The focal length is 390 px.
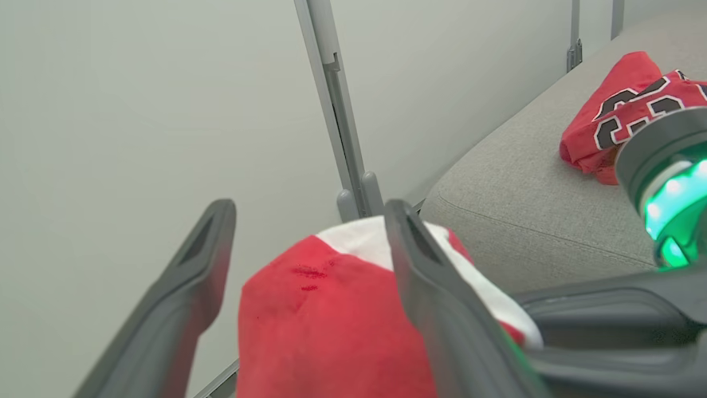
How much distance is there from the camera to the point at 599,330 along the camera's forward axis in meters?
0.10

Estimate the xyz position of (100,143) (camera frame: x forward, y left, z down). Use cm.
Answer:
(46.3, 32.0, -7.0)

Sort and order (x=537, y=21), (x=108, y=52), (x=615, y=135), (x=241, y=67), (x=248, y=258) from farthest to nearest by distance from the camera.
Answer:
(x=537, y=21)
(x=248, y=258)
(x=241, y=67)
(x=108, y=52)
(x=615, y=135)

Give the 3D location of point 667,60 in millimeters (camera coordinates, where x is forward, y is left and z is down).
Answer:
(671, -530, -235)

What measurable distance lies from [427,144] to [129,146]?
0.68m

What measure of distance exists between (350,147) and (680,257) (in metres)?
0.68

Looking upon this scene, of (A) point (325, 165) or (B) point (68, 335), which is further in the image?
(A) point (325, 165)

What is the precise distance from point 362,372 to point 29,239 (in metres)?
0.52

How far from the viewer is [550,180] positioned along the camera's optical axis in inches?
18.51

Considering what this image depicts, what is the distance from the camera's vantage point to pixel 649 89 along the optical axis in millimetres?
382

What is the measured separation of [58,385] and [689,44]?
115.5cm

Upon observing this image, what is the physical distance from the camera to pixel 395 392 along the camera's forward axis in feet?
0.31

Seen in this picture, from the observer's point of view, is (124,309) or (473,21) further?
(473,21)

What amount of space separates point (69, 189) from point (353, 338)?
0.49m

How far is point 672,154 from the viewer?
13.0cm

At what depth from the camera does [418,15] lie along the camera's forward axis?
0.82m

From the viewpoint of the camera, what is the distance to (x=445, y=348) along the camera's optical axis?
6.6 centimetres

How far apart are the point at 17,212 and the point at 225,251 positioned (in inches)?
19.12

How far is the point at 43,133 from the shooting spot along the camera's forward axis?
0.42 metres

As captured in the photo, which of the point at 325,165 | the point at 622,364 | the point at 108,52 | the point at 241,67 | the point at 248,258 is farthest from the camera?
the point at 325,165

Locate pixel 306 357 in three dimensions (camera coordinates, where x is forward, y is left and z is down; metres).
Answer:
(0.110, 0.013, 0.044)

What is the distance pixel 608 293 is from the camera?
3.96 inches

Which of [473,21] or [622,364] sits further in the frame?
[473,21]
